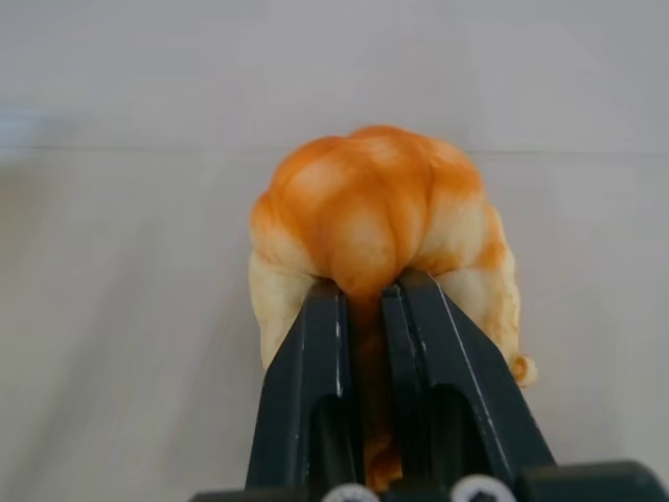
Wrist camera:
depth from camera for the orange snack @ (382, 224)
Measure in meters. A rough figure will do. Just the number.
0.08

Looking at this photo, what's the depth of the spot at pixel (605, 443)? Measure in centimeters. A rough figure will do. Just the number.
9

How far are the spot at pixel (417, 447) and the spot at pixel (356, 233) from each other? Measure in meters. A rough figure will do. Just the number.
0.04

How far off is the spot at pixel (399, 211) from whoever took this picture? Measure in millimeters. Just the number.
81

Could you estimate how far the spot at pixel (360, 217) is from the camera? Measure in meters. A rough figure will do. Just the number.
0.08

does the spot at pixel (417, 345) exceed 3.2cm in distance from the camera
yes

